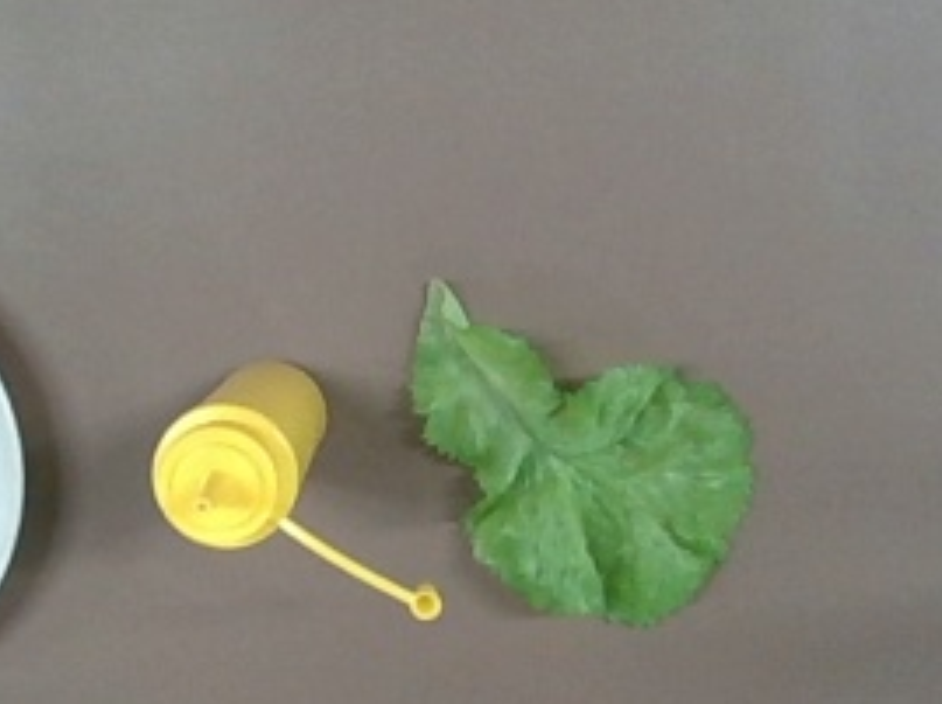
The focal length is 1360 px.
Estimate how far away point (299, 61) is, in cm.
54.8
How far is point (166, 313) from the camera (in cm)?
56.8
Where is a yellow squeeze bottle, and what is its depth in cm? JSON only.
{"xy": [232, 457], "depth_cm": 42.5}
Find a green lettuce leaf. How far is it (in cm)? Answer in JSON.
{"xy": [614, 481], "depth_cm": 56.4}
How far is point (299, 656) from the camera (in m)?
0.60
